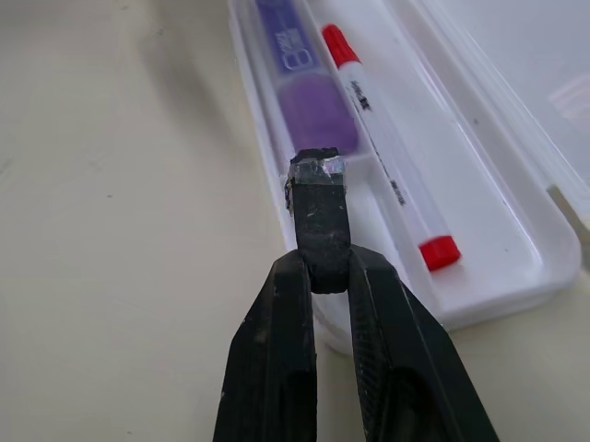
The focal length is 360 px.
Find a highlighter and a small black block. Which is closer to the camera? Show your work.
Highlighter: pixel (313, 102), depth: about 15.5 cm
Small black block: pixel (323, 216), depth: about 9.8 cm
Depths: 9.8 < 15.5
Closer to the camera: small black block
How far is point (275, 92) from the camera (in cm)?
16.4
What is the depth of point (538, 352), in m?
0.116
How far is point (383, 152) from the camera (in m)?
0.145
